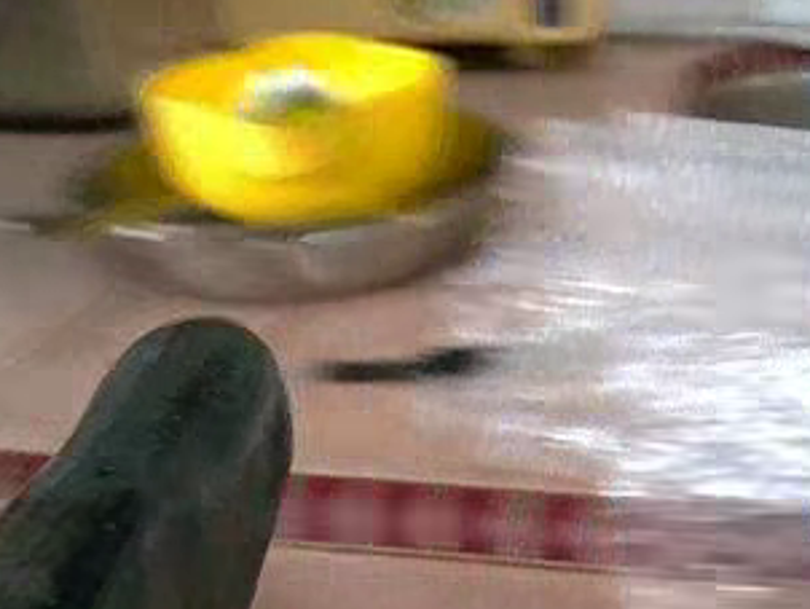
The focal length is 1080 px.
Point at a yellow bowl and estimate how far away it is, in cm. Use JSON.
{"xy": [296, 130], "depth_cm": 35.0}
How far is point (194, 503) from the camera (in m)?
0.078
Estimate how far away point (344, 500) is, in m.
0.273
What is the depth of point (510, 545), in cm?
25.9
